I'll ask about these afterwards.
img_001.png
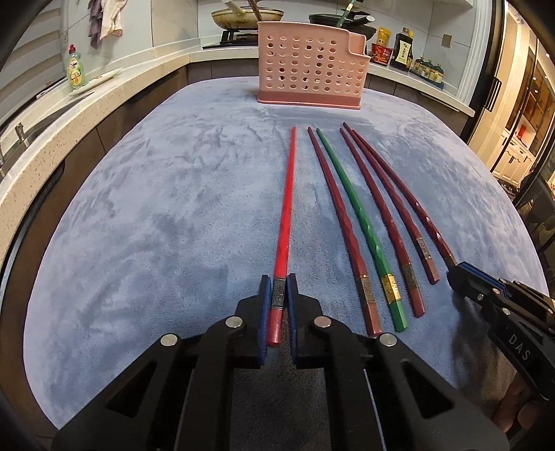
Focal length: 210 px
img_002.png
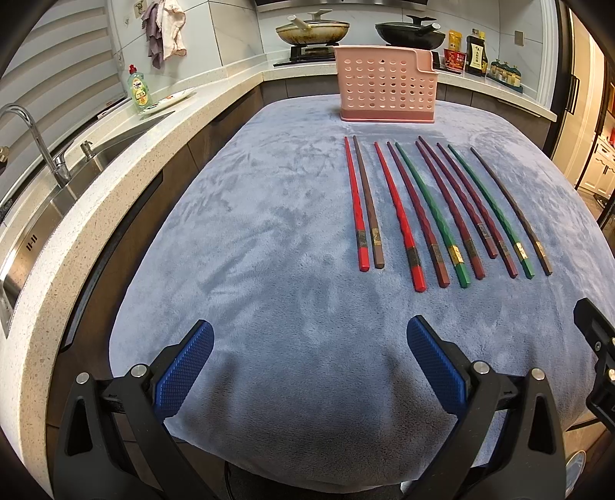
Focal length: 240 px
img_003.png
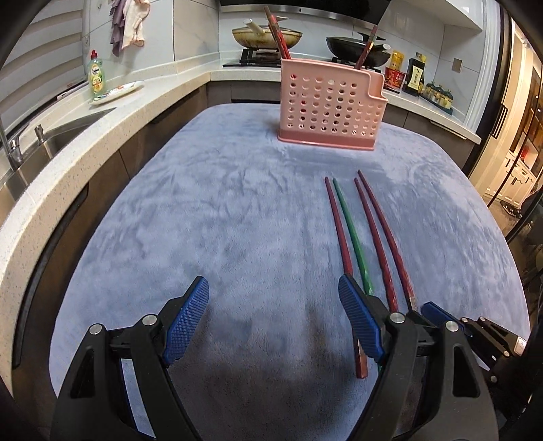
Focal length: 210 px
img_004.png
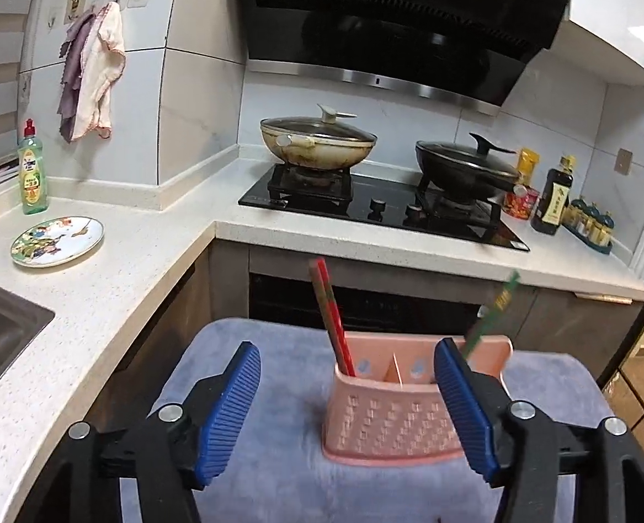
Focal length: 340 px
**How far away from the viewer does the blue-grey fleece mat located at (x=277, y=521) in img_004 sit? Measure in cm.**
25.9 centimeters

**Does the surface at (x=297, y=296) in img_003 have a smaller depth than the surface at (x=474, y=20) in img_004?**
yes

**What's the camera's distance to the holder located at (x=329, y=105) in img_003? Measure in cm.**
28.9 centimeters

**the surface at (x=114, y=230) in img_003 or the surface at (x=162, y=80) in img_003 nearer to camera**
the surface at (x=114, y=230) in img_003

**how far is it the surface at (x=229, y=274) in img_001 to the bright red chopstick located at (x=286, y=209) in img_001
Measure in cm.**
6.6 centimeters

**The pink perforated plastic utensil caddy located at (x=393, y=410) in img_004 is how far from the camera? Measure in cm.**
28.0 centimeters

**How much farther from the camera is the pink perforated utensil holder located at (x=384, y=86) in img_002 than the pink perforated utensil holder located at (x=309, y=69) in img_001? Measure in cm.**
5.4 centimeters

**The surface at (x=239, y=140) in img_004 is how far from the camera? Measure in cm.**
118.4 centimeters

